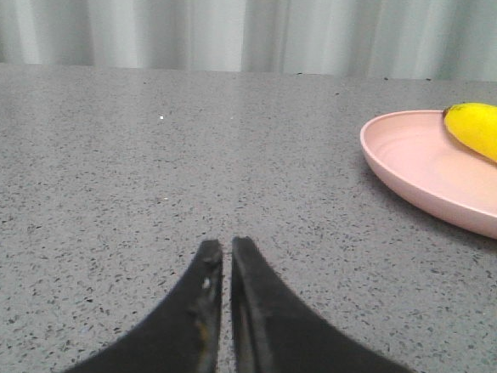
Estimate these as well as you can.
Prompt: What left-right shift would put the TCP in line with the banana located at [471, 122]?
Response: 211 mm to the right, roughly.

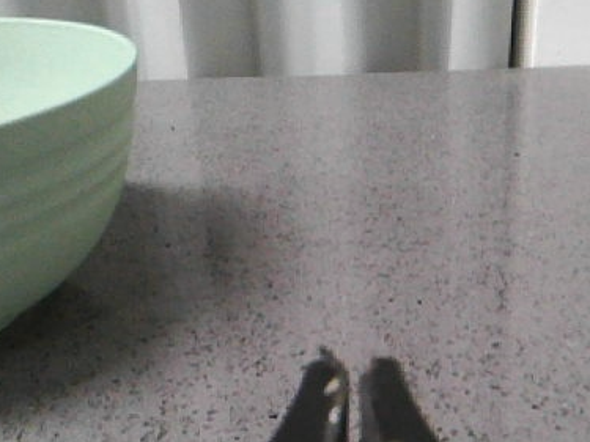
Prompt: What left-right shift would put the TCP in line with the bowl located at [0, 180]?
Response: 100 mm to the left, roughly.

